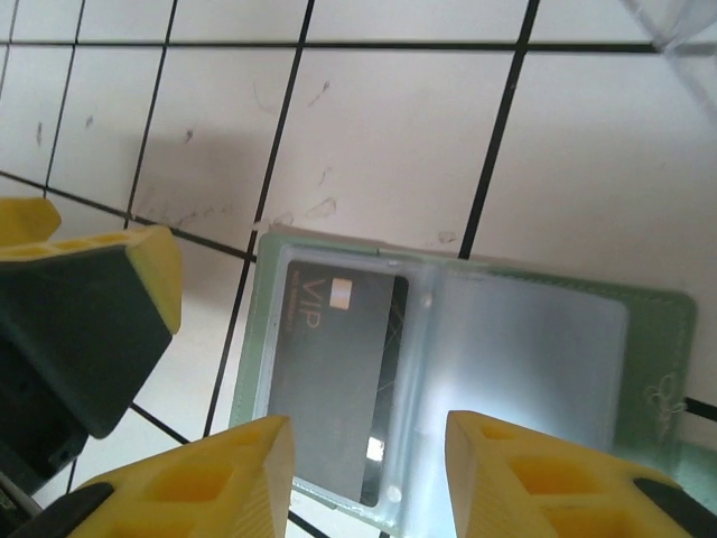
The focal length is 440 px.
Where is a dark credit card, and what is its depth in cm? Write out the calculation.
Pixel: (332, 376)
Opposite edges: (317, 484), (349, 269)
Size in pixels = √((349 - 317)² + (484 - 269)²) = 217 px
True size ≈ 8.8 cm
Distance = focal length × true size / size in pixels = 440 × 8.8 / 217 = 17.8 cm
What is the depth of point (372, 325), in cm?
17.2
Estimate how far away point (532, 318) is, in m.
0.145
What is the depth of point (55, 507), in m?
0.060
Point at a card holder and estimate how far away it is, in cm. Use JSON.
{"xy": [660, 337], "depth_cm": 12.8}
